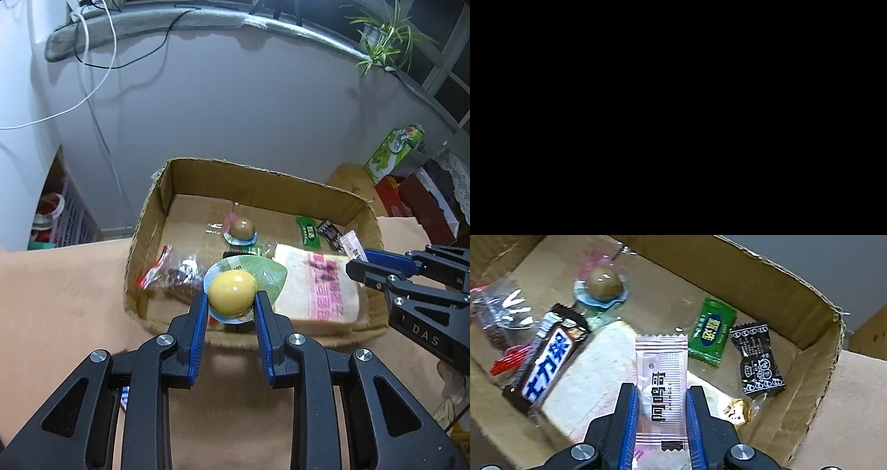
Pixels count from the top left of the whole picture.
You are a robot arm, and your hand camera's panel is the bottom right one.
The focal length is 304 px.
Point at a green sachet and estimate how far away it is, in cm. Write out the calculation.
Position in the image: (713, 331)
Edge pixels: (695, 325), (728, 337)
Apparent size = √((728 - 695)² + (337 - 325)²) = 35 px
Actual size ≈ 2.5 cm
Depth = focal length × actual size / apparent size = 304 × 2.5 / 35 = 21.7 cm
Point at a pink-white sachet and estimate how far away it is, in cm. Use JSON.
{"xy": [661, 390], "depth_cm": 12.2}
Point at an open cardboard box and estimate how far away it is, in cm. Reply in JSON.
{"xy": [814, 297], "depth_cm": 16.2}
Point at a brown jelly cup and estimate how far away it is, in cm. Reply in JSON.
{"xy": [603, 283], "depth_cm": 21.8}
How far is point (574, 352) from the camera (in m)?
0.198
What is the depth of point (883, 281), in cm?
60.7
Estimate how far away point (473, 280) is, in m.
0.220
